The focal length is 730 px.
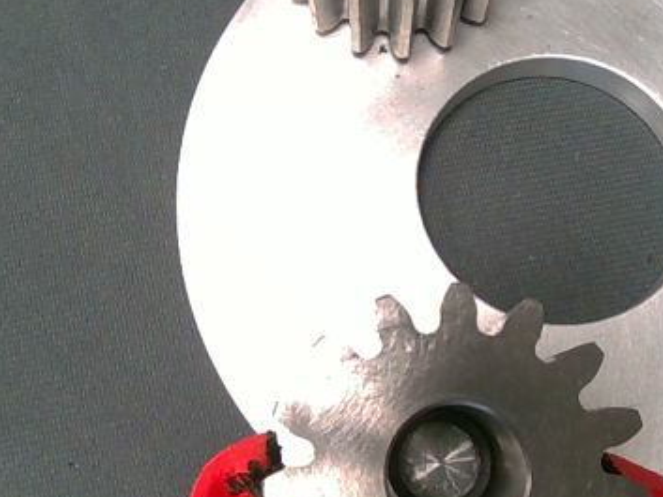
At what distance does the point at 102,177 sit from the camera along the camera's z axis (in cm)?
13.7

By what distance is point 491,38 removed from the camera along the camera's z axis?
0.135 meters

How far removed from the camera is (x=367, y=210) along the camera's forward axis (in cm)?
12.7

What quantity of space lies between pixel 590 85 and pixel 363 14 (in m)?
0.047

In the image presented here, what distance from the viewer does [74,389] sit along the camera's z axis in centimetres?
12.8

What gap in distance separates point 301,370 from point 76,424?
6.6 centimetres

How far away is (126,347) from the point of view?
129 millimetres

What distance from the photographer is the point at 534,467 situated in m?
0.075

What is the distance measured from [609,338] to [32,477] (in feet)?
0.332

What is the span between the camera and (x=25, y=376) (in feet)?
0.424

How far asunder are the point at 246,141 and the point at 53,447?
0.206 feet

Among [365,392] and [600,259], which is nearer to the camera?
[365,392]

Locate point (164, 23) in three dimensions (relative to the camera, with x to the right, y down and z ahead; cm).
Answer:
(-3.2, -4.3, 14.5)

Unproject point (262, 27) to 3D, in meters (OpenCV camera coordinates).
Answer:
(-0.013, -0.040, 0.137)

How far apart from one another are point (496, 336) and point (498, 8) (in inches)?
3.18

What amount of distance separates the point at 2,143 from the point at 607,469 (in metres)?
0.119

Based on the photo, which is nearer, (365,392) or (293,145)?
(365,392)

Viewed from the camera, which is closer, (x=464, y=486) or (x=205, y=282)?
(x=464, y=486)

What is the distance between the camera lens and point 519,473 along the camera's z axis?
76 millimetres

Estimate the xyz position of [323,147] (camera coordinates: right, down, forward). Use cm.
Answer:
(-0.1, -1.8, 13.0)

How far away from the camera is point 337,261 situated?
0.125 m
